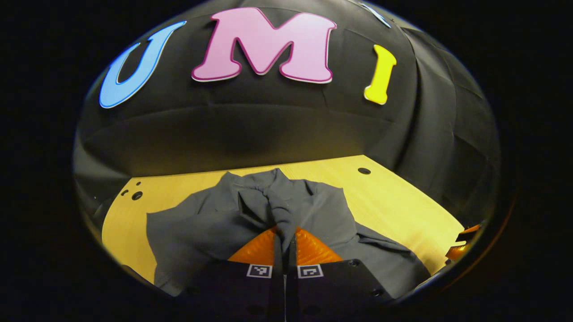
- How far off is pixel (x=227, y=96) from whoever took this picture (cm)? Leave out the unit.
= 29.2
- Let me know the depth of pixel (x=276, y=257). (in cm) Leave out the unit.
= 7.9
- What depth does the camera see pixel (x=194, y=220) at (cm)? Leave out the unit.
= 24.2
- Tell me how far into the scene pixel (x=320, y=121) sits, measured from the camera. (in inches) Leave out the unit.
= 16.7
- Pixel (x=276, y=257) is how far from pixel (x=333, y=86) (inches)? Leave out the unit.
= 17.7
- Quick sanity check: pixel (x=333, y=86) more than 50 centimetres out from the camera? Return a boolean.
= false
